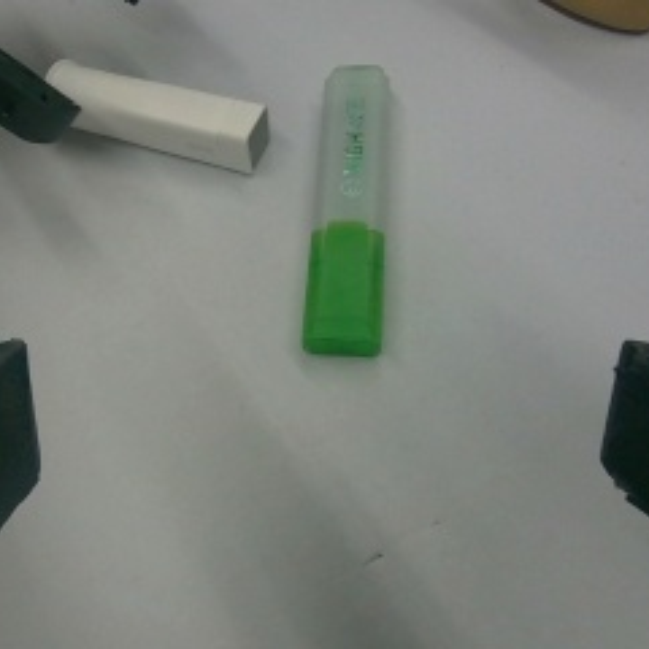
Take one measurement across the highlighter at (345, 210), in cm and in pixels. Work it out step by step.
Real size: about 2.3 cm
Edges: (314, 209), (384, 212)
Size in pixels = sqrt((384 - 314)^2 + (212 - 209)^2) = 70 px
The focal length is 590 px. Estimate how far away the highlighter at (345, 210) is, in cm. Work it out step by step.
Distance from the camera = focal length * real size / size in pixels = 590 * 2.3 / 70 = 19.4 cm
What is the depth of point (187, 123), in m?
0.21
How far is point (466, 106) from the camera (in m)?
0.23
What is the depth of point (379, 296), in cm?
18.0
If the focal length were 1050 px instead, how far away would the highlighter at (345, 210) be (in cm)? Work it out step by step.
Distance from the camera = focal length * real size / size in pixels = 1050 * 2.3 / 70 = 34.5 cm
